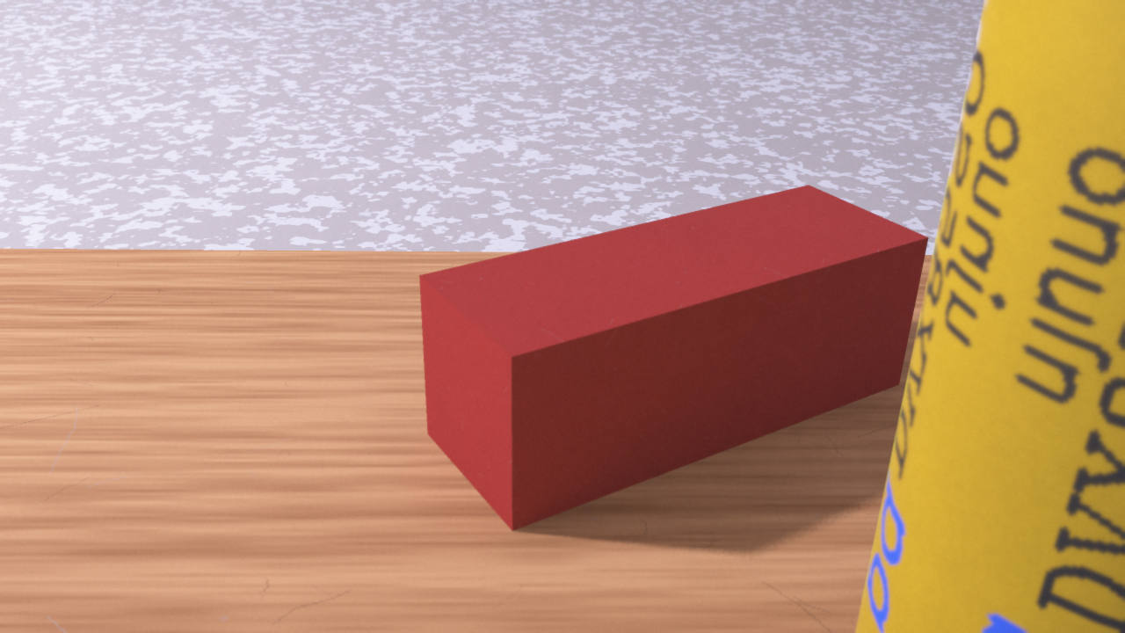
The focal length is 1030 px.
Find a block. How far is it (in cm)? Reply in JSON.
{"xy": [660, 344], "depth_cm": 18.8}
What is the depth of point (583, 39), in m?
0.54
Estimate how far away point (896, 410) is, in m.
0.23
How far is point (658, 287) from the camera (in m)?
0.20
